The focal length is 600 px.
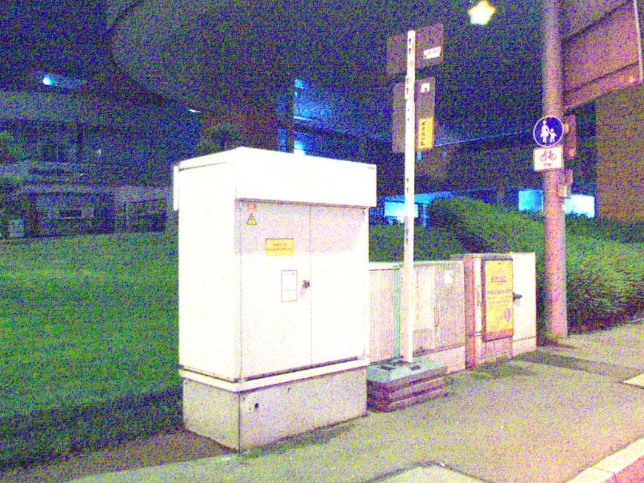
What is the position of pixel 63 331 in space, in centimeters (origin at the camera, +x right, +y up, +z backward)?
(-254, -85, -585)

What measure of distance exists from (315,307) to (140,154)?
62.2 meters

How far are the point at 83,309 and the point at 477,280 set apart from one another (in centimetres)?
435

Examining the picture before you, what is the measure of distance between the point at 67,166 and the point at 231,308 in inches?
1927

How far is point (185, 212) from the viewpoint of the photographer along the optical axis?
430cm

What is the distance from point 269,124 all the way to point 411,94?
4206 cm

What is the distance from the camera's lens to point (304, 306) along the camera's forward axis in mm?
4257

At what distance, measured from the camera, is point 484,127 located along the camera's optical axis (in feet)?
178

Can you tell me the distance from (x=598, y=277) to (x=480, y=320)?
3735 millimetres

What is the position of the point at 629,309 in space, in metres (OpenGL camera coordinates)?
(5.42, -1.16, -10.86)

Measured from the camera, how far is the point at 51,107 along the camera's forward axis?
47778 millimetres

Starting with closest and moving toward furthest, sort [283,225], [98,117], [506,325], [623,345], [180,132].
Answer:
[283,225] < [506,325] < [623,345] < [98,117] < [180,132]

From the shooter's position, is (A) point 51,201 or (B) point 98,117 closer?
(B) point 98,117

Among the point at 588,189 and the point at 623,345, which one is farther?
the point at 588,189

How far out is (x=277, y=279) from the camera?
409 centimetres

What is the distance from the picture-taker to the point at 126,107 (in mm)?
50527

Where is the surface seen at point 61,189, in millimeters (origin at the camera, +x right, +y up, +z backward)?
(-25223, 4834, -57689)

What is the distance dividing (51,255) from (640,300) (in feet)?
36.4

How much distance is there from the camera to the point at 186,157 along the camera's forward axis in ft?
14.0

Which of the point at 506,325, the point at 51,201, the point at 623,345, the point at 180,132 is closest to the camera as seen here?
the point at 506,325

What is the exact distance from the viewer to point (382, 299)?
5.44 metres

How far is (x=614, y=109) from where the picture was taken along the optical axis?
2608 cm

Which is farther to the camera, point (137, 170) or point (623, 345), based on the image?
point (137, 170)
